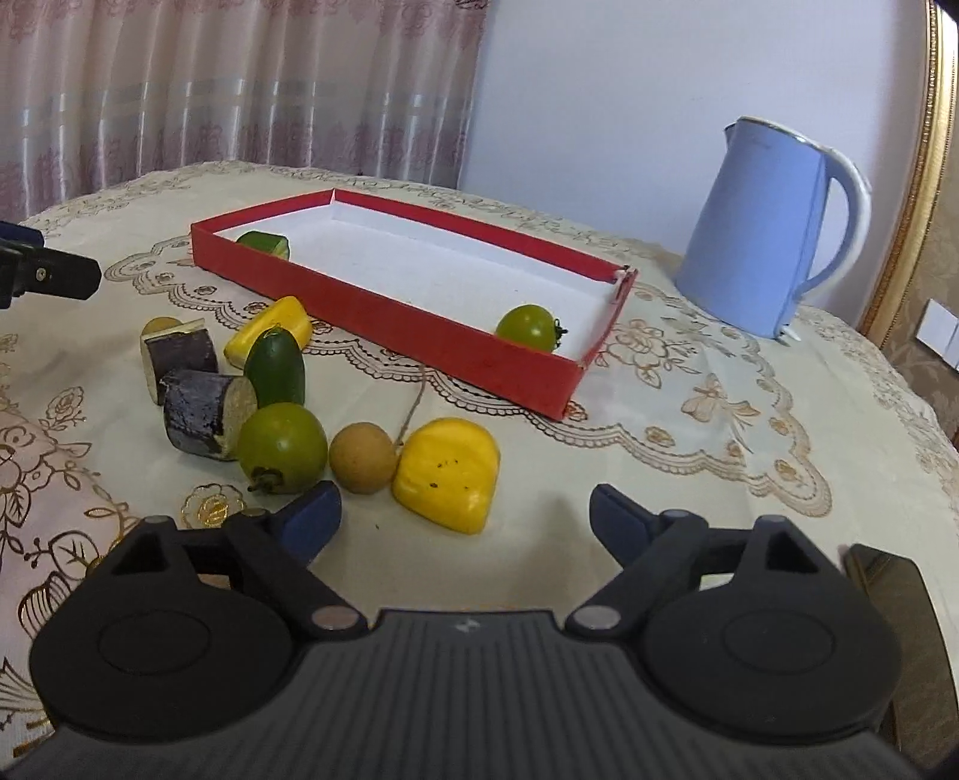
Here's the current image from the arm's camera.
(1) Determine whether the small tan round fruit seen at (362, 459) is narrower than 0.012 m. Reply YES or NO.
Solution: NO
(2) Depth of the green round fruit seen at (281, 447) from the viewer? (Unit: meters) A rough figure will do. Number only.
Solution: 0.14
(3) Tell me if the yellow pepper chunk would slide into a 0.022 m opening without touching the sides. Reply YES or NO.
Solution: NO
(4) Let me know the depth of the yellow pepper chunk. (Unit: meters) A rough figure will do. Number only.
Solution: 0.16
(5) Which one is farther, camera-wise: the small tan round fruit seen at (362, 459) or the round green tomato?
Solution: round green tomato
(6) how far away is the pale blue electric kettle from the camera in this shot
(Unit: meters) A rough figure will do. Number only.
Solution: 0.37
